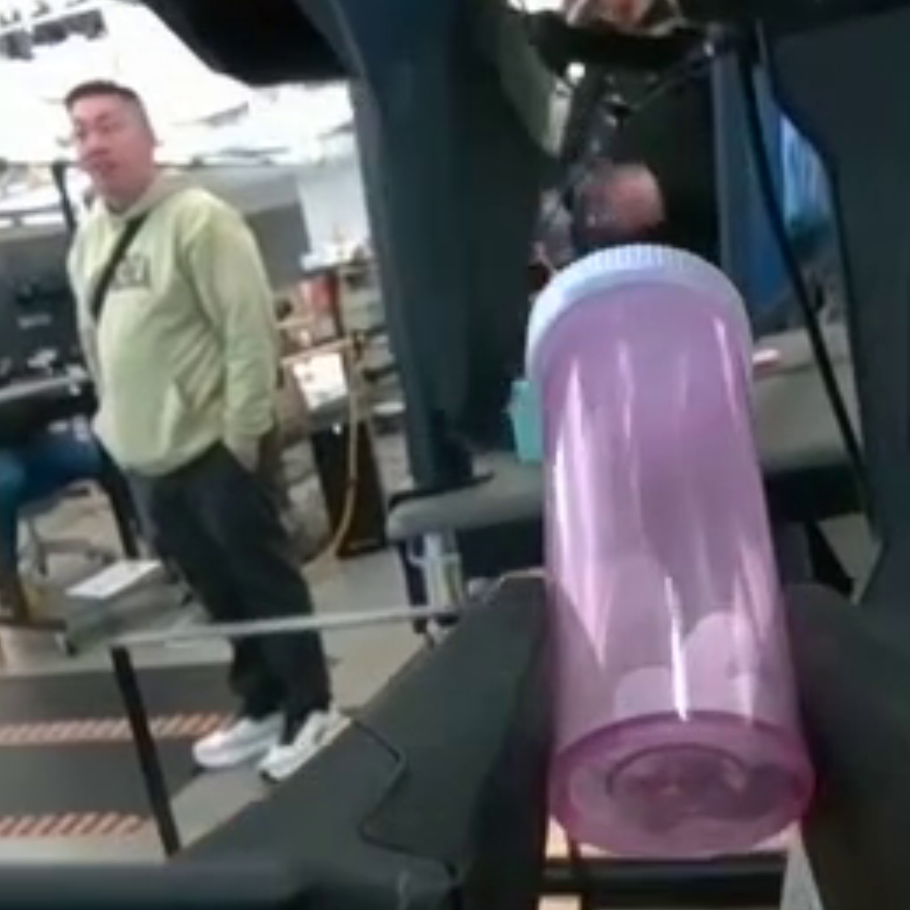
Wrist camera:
How far does the camera sit from the pink bottle at <659, 551>? Roughly is fine.
Answer:
4 inches or so.
